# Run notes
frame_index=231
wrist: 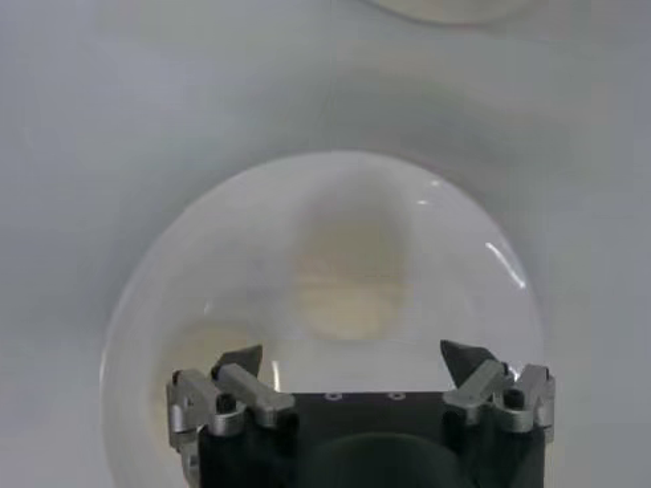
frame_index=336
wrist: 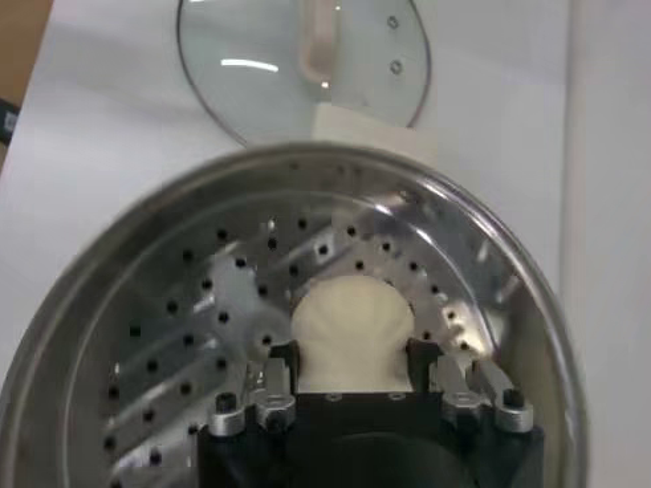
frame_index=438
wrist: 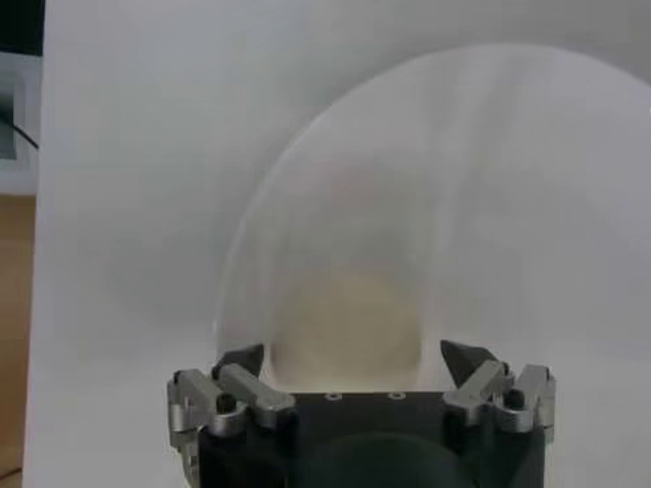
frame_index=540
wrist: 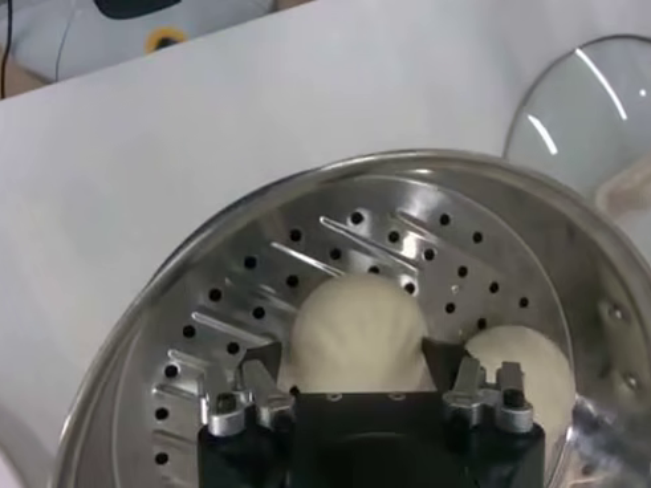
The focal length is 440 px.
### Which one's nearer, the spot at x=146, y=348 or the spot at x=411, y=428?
The spot at x=411, y=428 is nearer.

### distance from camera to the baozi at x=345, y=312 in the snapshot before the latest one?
About 241 mm from the camera.

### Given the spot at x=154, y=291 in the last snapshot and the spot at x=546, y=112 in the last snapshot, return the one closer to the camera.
Going with the spot at x=154, y=291 in the last snapshot.

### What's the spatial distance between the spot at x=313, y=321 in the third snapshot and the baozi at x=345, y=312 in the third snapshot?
Straight line: 18 mm.

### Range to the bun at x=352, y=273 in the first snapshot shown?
315 mm.

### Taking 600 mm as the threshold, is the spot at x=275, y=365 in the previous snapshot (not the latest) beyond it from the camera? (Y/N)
N.

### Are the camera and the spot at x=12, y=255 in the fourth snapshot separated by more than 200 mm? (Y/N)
Y.

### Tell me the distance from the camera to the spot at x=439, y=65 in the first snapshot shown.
That's 337 mm.

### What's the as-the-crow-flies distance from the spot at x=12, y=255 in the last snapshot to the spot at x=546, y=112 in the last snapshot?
Somewhere around 498 mm.

